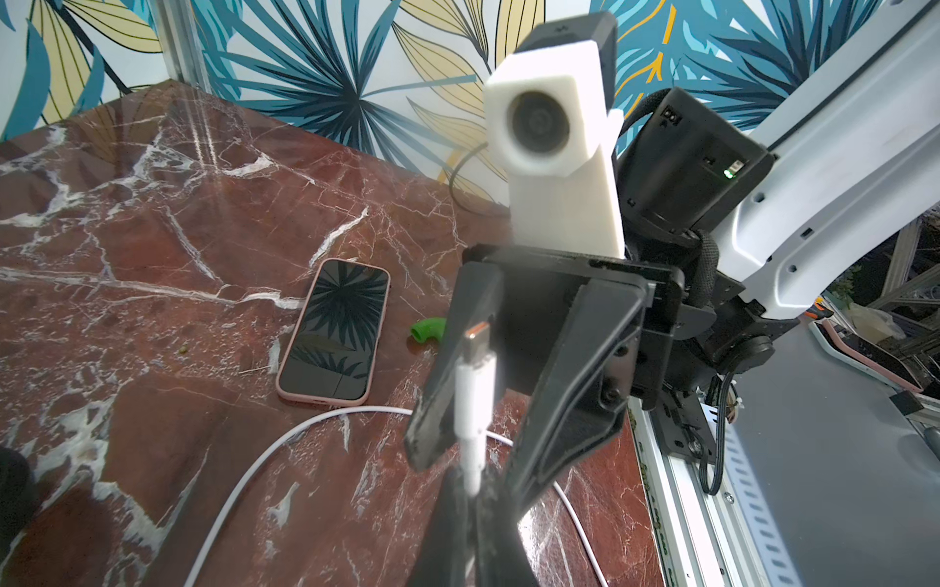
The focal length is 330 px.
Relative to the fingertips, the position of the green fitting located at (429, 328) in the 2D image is higher.
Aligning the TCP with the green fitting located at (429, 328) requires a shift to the left.
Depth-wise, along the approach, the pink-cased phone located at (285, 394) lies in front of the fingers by 13.7 cm.
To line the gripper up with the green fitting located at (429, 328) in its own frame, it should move 4.1 cm left and 9.5 cm down.
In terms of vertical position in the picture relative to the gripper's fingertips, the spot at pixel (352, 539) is further down.
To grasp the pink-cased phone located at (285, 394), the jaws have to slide left.
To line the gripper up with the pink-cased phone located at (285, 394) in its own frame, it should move 14.6 cm left and 9.9 cm down.
